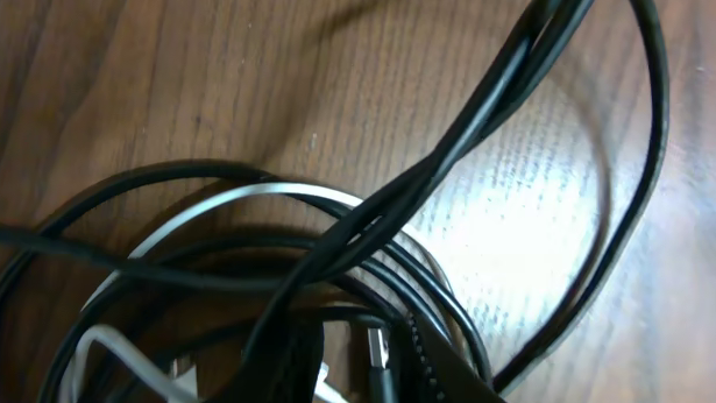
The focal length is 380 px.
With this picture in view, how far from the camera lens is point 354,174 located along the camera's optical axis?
0.410 feet

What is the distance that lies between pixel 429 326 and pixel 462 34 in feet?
0.317

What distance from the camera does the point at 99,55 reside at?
0.364 feet

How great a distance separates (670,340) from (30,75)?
24.0 centimetres

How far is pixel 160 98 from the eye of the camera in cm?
11.4

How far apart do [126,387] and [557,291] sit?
0.147 meters

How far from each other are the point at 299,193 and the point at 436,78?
0.060 metres

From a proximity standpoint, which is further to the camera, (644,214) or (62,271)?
(644,214)

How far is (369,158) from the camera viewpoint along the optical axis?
0.125m

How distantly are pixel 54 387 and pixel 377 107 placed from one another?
12.9 cm

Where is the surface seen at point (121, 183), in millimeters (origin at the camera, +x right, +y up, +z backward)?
(-71, 5, -113)

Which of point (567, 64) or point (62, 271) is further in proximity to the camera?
point (567, 64)

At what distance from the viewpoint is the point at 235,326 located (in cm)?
11.8

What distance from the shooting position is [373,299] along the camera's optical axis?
12.5 centimetres

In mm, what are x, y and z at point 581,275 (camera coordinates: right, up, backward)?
(83, -27, -140)

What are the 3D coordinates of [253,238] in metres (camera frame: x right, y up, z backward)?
(-0.033, -0.012, -0.119)

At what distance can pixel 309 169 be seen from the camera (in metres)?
0.122

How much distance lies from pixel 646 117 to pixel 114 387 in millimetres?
204

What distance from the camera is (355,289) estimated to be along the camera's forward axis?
0.124 meters

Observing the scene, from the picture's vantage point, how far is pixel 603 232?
0.140 m

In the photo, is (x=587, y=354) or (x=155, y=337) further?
(x=587, y=354)
